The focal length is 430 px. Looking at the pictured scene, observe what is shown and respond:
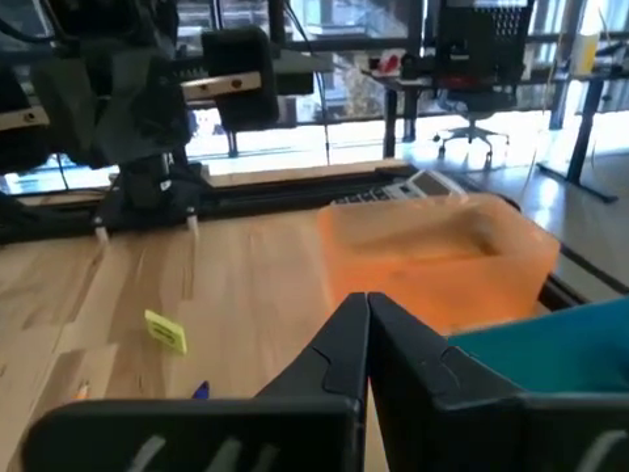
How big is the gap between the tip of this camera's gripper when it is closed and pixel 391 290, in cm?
22.0

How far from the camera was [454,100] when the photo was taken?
3245 mm

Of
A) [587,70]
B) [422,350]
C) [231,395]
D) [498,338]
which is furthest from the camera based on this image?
[587,70]

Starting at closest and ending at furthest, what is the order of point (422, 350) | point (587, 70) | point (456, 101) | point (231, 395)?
1. point (422, 350)
2. point (231, 395)
3. point (587, 70)
4. point (456, 101)

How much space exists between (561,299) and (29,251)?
0.555m

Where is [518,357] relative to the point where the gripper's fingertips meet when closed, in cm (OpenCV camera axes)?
(11.3, 5.7, 15.1)

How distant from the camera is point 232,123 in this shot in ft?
0.988

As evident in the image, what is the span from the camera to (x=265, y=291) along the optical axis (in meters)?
0.409

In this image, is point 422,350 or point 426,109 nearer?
point 422,350

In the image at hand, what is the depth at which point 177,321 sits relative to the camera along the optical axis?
373mm

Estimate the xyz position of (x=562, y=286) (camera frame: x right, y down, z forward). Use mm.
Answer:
(218, 44, 363)

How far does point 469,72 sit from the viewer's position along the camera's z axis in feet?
6.876

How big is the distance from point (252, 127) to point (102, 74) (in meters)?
0.098

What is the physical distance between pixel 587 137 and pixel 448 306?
3.153 meters

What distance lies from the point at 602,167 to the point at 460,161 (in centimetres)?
107.4

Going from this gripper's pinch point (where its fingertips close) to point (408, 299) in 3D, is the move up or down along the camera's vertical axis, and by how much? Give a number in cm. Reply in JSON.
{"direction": "down", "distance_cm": 3.1}

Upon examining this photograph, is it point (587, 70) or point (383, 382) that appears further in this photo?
point (587, 70)

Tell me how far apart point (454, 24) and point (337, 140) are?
1.534 metres

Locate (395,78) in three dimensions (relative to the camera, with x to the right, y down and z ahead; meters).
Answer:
(0.436, -0.852, 2.279)

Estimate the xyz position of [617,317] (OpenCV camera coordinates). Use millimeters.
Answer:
(200, 54, 271)

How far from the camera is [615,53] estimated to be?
7.719 ft

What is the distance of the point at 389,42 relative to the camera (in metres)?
3.360

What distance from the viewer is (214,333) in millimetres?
357

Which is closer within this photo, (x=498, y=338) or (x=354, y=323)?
(x=354, y=323)

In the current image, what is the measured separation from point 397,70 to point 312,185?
1960 mm

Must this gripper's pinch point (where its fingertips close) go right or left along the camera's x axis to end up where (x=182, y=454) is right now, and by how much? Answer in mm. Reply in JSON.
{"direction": "left", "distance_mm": 26}

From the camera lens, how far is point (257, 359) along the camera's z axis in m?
0.328
